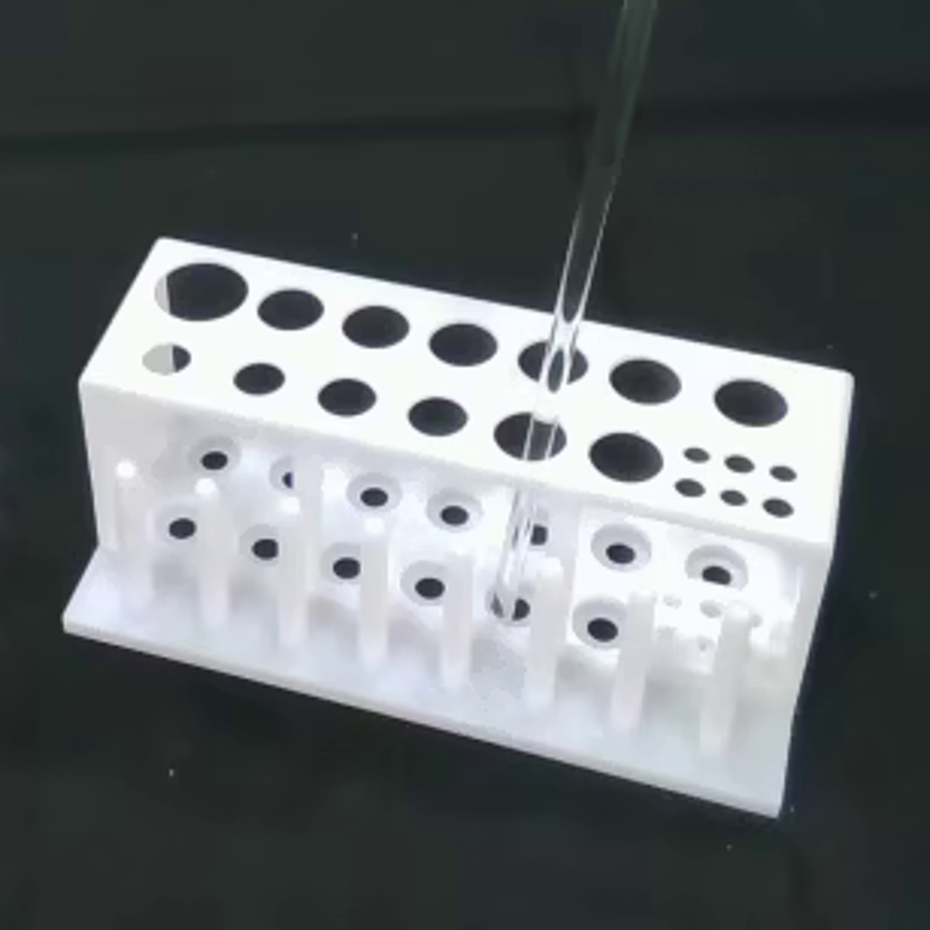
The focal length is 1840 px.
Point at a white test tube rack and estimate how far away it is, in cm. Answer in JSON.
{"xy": [307, 483], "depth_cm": 56.9}
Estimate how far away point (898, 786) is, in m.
0.558
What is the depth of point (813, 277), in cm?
72.7
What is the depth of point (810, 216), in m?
0.754
